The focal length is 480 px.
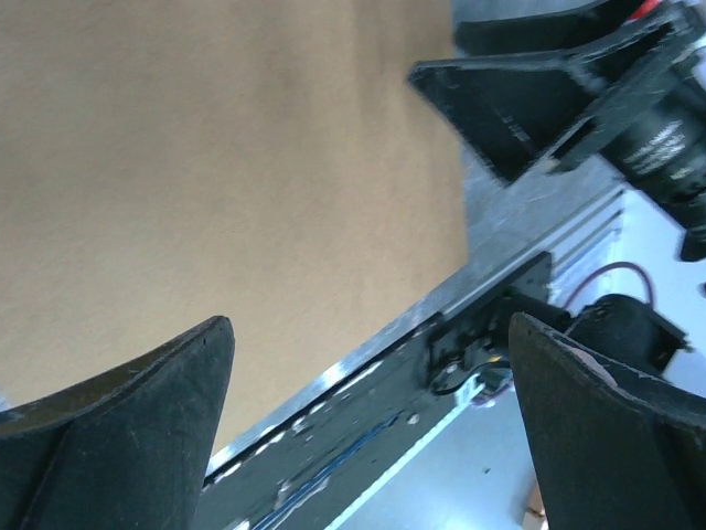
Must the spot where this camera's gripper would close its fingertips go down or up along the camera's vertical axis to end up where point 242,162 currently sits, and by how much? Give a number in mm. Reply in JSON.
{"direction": "up", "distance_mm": 70}

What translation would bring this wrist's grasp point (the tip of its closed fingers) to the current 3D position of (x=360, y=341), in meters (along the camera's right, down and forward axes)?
(0.000, 0.035, 0.189)

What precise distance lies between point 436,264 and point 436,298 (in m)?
0.031

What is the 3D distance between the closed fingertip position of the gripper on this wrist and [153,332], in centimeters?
13.2

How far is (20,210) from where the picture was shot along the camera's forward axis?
0.603 ft

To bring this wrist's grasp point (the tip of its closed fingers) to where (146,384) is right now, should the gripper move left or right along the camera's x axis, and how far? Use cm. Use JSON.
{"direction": "left", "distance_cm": 4.5}

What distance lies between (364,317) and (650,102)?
8.25 inches

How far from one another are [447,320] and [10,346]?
30.7 cm

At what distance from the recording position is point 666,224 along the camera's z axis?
59.7 cm

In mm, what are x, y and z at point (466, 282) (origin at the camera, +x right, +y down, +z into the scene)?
(99, 15, 414)

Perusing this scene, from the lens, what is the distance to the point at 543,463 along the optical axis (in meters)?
0.115

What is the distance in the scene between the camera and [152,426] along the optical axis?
97mm

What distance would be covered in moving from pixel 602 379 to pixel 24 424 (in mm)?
98

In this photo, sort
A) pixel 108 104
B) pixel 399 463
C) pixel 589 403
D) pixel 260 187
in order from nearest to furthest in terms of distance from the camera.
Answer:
pixel 589 403 < pixel 108 104 < pixel 260 187 < pixel 399 463

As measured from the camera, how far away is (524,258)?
1.565 ft

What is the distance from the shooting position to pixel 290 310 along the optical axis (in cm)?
28.7

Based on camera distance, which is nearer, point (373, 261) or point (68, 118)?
point (68, 118)

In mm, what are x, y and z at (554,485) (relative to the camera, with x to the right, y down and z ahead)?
(47, 52, 109)

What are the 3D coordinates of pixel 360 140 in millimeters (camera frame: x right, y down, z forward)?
(5, -74, 287)

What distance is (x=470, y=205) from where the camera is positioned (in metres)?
0.384

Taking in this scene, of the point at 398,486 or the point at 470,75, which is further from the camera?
the point at 398,486

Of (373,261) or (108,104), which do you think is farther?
(373,261)

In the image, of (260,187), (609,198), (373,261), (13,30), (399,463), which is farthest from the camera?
(609,198)

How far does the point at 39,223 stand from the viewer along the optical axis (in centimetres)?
18.9

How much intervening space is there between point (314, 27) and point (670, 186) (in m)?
0.203

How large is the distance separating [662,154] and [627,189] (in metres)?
0.446

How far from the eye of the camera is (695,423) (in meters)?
0.065
